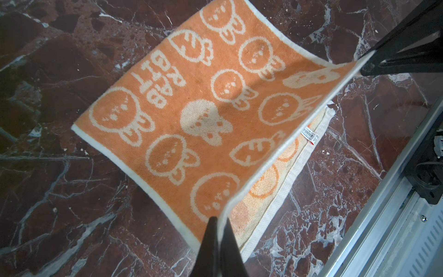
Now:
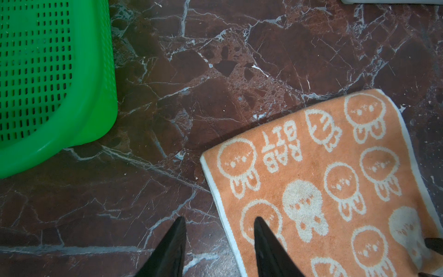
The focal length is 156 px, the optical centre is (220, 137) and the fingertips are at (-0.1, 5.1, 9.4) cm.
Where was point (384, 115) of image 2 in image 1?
[235, 10]
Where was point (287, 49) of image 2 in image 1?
out of view
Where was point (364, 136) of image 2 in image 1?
[232, 36]
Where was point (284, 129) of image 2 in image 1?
[153, 61]
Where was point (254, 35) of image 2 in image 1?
out of view
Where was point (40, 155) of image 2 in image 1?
out of view
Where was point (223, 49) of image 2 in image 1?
[57, 3]
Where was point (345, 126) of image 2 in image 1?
[211, 34]
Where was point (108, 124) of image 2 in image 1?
out of view
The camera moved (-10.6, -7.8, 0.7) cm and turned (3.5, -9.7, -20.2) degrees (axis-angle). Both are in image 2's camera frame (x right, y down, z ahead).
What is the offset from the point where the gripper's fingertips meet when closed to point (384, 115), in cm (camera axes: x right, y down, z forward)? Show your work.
Same point in image 1: (235, 10)
Lens distortion: small
Corrected for the turn = (235, 10) rotated by (-3.5, 9.7, 20.2) degrees = (303, 36)
Parallax in x = 303 - 384 = -81 px
Pixels from centre = 303 - 220 = 83 px
Depth = (focal length * move right - pixels from centre * move ahead) / parallax = (156 * (-10.6) - 83 * 0.7) / (-81) = (-1653.6 - 58.1) / (-81) = -1711.7 / (-81) = 21.1 cm
Right of the camera ≈ 22.2 cm
Down from the camera ≈ -2.8 cm
From the fingertips = (right, down, depth) - fingertips = (22.2, -2.8, 21.1) - (-0.1, 5.1, 9.4) = (22.3, -7.9, 11.7) cm
Would the fingertips close on that exact spot? no
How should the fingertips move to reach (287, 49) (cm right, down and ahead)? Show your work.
Same point in image 1: out of view, so can't triangulate
Depth ≈ 23.0 cm
Right of the camera ≈ 9.8 cm
Down from the camera ≈ -12.1 cm
From the fingertips = (right, down, depth) - fingertips = (9.8, -12.1, 23.0) - (-0.1, 5.1, 9.4) = (9.9, -17.2, 13.6) cm
Would the fingertips close on that exact spot? no
